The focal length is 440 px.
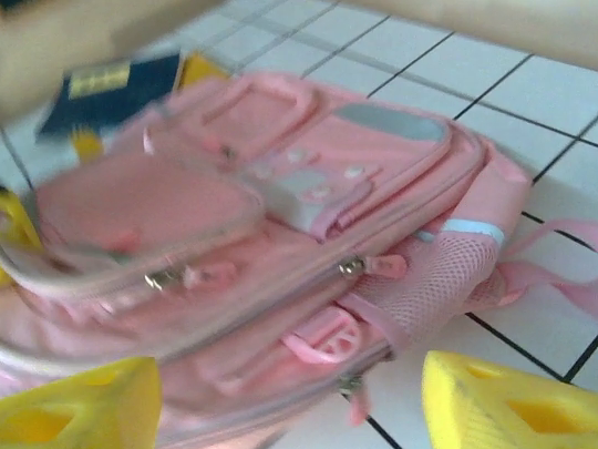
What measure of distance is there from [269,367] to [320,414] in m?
0.097

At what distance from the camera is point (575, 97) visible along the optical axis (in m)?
0.424

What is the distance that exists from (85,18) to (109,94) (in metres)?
0.218

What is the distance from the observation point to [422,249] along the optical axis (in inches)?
10.77

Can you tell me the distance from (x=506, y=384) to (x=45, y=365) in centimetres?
18.2

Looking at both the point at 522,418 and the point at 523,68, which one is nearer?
the point at 522,418

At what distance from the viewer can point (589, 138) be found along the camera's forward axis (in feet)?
1.278

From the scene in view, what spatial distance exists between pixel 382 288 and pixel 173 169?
0.164 metres

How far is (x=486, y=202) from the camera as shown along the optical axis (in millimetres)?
282

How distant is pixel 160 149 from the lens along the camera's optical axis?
0.345 metres

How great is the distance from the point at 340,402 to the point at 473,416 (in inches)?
9.24

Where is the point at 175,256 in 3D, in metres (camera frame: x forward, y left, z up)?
(0.210, 0.060, -0.016)

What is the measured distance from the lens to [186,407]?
190 mm

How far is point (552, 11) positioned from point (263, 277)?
424 mm

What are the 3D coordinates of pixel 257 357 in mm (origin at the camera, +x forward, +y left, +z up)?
(213, 20, -65)

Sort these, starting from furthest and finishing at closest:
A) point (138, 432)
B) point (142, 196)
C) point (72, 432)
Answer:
point (142, 196), point (138, 432), point (72, 432)

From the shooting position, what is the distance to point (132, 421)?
0.078m

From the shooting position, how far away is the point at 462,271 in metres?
0.251

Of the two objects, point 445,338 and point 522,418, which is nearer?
point 522,418

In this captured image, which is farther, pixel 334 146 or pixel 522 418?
pixel 334 146

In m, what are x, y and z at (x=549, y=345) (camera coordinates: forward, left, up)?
(0.287, -0.160, -0.077)

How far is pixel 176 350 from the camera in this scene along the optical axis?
0.200 metres

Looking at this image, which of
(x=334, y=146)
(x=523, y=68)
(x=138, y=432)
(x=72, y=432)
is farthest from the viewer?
(x=523, y=68)
